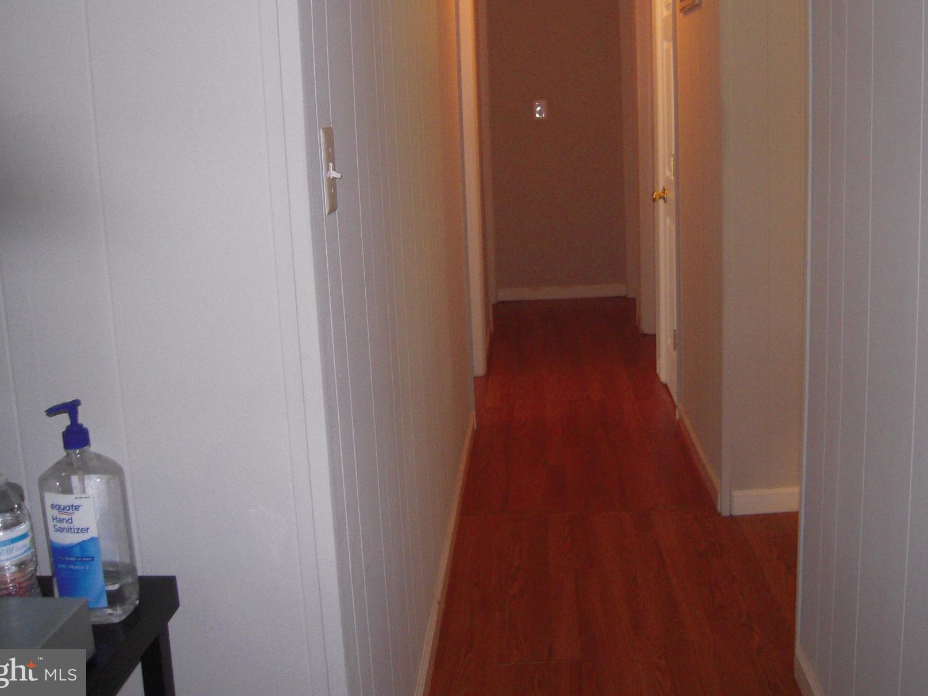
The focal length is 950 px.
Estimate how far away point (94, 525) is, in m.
1.070
